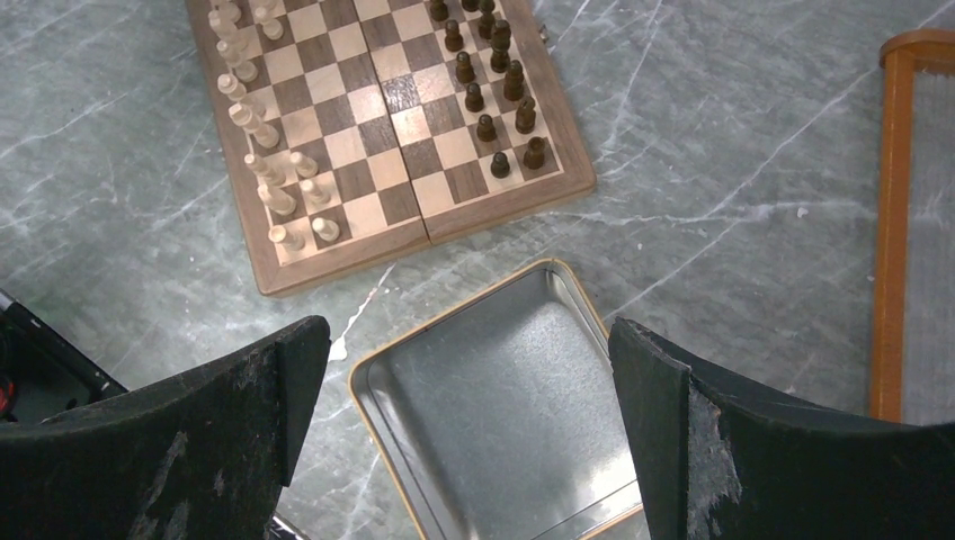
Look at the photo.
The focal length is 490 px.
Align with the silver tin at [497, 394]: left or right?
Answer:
right
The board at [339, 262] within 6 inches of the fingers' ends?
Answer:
no
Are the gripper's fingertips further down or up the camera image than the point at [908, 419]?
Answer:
up
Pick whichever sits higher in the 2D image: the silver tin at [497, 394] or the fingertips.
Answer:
the fingertips
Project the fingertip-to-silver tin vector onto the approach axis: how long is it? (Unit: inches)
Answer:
approximately 3.7 inches
